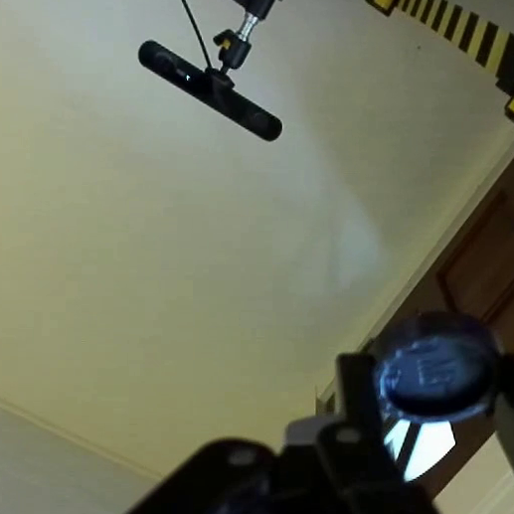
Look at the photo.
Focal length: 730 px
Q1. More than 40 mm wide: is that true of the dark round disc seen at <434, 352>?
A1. Nope

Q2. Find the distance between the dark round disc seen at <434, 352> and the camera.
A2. 161 mm

